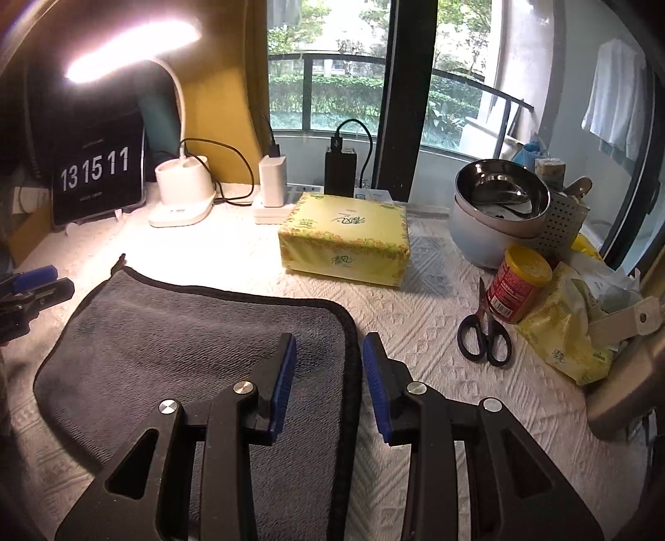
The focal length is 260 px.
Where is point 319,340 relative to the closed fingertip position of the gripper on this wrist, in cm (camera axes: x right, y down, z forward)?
(-0.8, 1.4, 5.9)

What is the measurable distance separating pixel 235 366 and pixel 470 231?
10.23 inches

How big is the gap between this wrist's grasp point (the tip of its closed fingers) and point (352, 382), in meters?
0.054

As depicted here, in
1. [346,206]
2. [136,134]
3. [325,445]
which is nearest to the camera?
[325,445]

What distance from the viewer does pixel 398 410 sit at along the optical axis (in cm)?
7.0

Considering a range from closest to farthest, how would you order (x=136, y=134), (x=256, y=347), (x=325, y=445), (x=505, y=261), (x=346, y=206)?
1. (x=325, y=445)
2. (x=256, y=347)
3. (x=505, y=261)
4. (x=346, y=206)
5. (x=136, y=134)

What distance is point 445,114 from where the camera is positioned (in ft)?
5.271

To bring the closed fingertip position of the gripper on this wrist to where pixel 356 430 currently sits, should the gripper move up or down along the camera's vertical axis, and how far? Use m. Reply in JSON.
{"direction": "down", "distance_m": 0.063}

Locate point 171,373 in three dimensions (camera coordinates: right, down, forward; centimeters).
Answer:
(-11.7, 7.4, 15.2)

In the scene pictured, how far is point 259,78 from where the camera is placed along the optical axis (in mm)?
259

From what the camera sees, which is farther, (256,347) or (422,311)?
(422,311)

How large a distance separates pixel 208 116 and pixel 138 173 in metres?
0.170

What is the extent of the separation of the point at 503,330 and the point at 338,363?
0.537ft

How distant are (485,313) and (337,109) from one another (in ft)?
5.952

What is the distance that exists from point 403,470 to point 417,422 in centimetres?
10.2

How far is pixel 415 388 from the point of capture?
0.077 meters

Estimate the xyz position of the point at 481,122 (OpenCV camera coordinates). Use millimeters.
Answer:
(1305, -1288, 1635)

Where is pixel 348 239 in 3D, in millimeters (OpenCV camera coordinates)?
(17, -29, 222)

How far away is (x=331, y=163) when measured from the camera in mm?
286

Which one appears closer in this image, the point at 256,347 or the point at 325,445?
the point at 325,445

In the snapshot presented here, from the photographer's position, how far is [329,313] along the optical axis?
0.689ft

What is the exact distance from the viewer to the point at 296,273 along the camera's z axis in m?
0.260

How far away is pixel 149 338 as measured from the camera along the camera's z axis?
0.544ft

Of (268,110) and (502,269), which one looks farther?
(268,110)

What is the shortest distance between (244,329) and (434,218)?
30.8cm

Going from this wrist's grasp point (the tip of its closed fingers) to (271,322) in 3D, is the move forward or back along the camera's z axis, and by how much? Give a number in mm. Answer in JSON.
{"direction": "forward", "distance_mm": 70}

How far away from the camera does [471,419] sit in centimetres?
6.3
